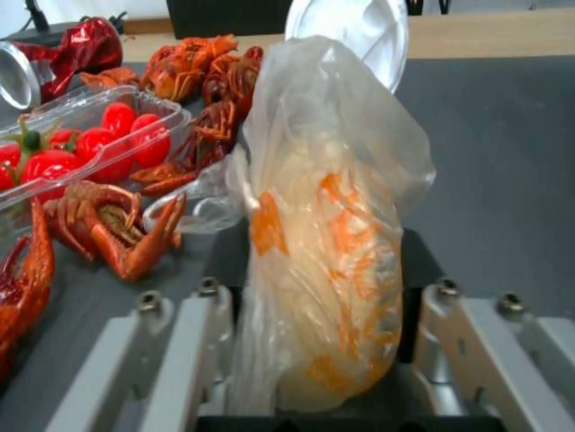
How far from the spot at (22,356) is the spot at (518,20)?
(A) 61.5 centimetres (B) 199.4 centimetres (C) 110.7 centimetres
A
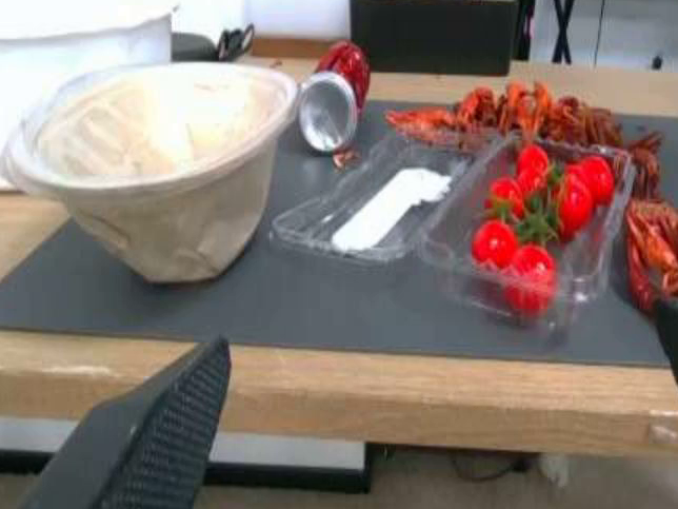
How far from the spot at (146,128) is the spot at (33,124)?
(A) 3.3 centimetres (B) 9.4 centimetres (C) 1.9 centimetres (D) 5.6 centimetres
B
